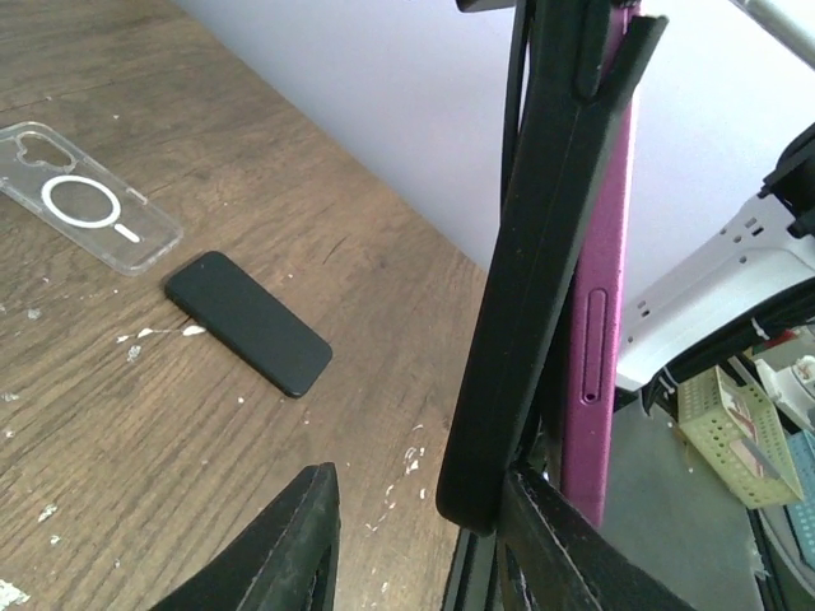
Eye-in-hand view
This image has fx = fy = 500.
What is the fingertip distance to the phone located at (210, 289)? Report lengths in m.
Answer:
0.379 meters.
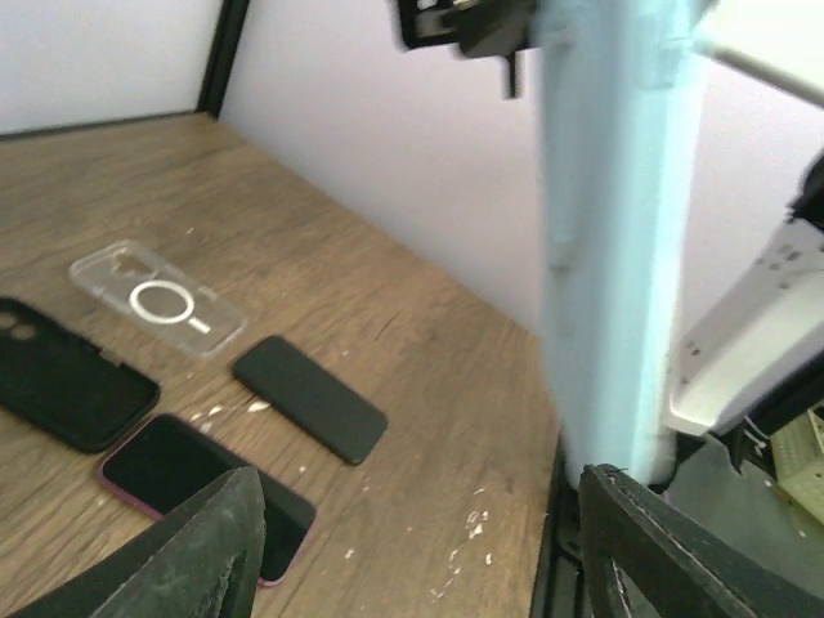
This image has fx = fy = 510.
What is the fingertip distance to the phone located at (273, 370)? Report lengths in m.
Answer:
0.402 meters.
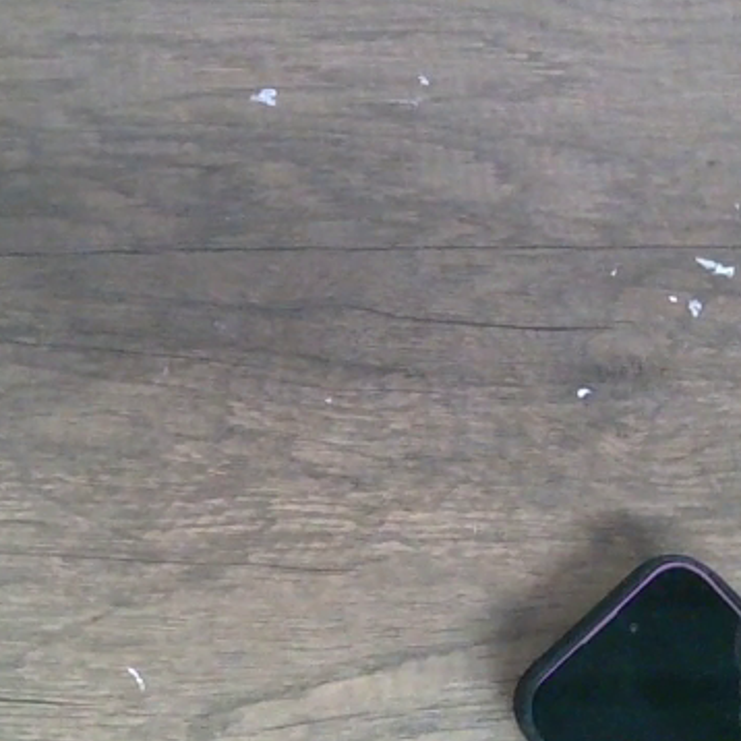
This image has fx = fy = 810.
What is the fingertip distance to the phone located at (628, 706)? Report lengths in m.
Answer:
0.170 meters.
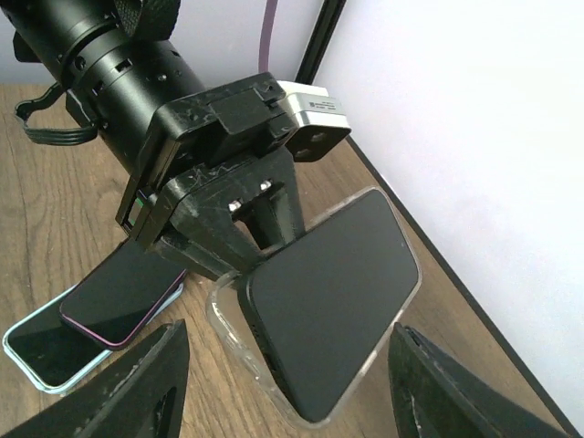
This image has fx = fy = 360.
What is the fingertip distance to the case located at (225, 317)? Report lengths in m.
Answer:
0.065 meters.
